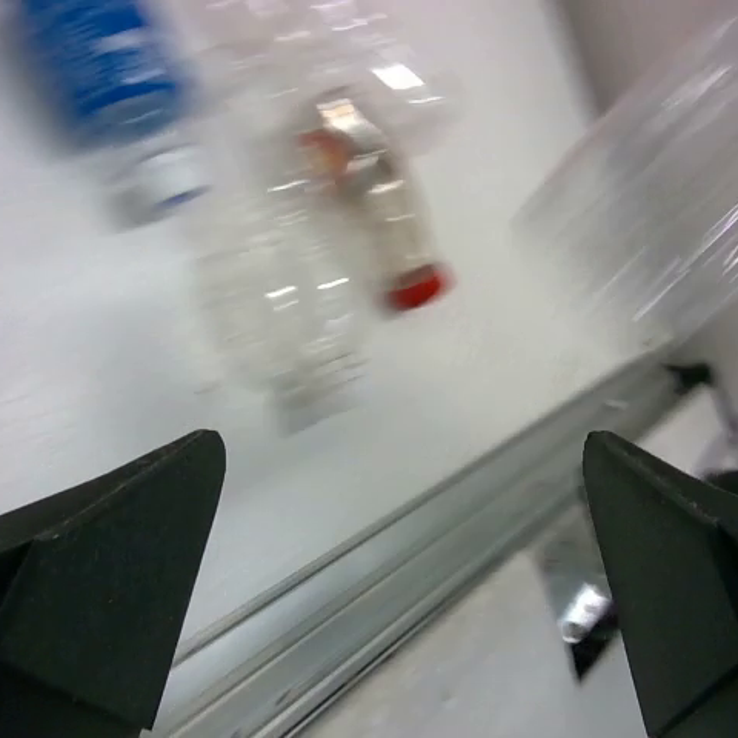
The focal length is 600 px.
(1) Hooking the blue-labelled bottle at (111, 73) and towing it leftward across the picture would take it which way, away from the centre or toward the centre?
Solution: Away from the centre.
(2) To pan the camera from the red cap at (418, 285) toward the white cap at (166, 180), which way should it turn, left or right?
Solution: Left.
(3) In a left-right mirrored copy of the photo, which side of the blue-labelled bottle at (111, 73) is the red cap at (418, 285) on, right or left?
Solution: Left.
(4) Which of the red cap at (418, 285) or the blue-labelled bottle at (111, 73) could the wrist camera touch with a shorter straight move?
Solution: The blue-labelled bottle.
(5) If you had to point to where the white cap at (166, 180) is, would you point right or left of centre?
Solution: Left.
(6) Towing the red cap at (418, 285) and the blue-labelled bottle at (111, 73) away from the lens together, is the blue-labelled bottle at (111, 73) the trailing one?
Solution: Yes.
